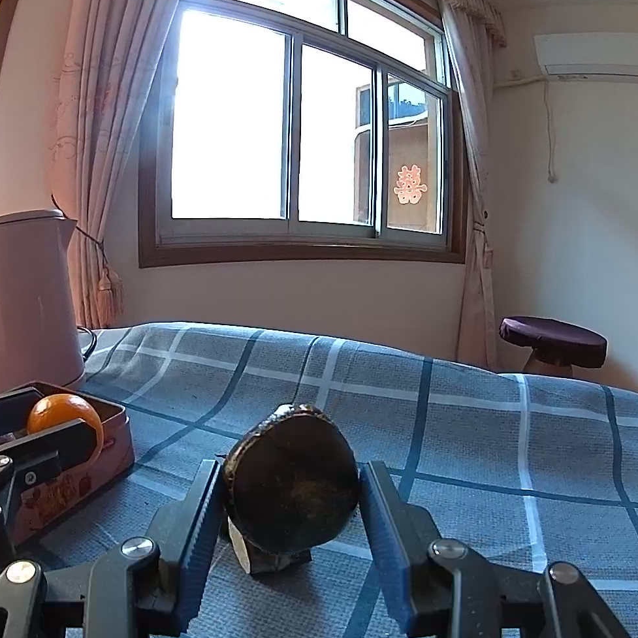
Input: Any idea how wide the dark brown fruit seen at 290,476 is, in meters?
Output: 0.041 m
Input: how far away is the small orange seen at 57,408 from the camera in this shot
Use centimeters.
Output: 15.3 cm
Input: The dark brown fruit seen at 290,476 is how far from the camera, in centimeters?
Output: 10.9 cm
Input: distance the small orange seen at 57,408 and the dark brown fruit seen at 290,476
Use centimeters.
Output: 11.1 cm
